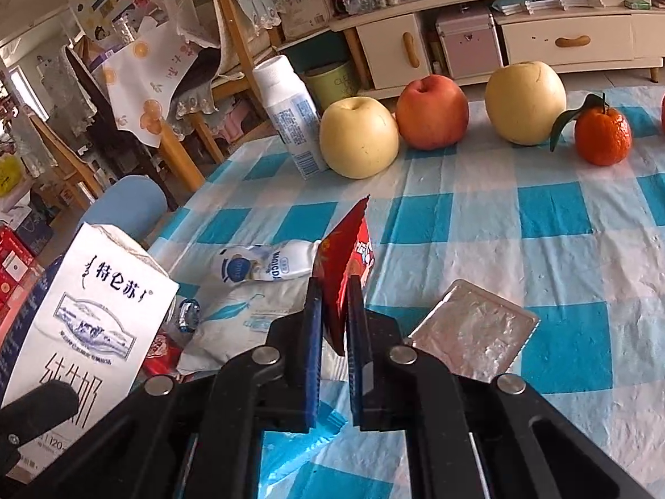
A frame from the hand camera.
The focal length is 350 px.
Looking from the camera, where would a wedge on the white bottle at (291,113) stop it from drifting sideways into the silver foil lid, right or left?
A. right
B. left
A
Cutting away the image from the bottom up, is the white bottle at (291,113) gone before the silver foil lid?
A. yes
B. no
B
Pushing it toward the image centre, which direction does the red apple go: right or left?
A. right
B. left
B
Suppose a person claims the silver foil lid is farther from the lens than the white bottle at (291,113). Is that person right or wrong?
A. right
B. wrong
B
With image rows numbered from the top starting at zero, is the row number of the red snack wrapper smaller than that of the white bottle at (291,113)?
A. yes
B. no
B
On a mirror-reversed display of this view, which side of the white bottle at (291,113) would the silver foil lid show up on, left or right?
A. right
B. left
B
